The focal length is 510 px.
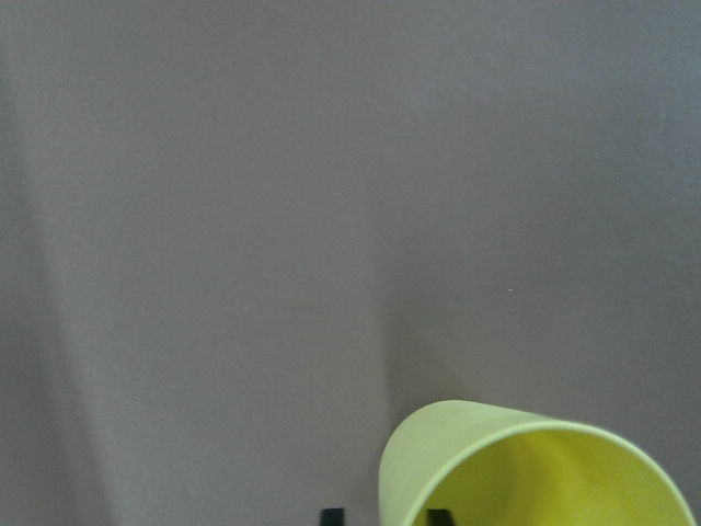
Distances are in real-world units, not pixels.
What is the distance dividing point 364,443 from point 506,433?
0.191ft

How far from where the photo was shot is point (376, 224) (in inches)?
7.84

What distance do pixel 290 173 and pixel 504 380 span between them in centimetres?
11.6

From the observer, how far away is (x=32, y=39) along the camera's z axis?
192 millimetres

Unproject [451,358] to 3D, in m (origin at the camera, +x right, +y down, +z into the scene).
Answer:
(0.039, 0.036, 0.198)

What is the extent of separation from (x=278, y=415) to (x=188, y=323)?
4.8cm

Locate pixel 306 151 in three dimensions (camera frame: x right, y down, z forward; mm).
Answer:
(-17, -45, 199)

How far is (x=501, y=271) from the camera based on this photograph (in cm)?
20.2

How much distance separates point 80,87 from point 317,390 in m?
0.146

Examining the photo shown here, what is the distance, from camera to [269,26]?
20.1 cm

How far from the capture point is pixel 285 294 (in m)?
0.194

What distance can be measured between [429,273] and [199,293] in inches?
3.48

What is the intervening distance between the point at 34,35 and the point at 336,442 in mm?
192

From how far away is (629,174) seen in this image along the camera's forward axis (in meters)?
0.210

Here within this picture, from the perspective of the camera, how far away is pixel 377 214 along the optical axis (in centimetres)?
19.9

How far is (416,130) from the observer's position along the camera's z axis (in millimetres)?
203

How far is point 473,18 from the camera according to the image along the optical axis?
0.208 metres

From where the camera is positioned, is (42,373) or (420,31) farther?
(420,31)

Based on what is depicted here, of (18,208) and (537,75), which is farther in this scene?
(537,75)

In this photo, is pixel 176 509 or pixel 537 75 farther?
pixel 537 75

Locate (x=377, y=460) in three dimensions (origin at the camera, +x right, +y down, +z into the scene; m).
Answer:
(0.010, 0.074, 0.193)
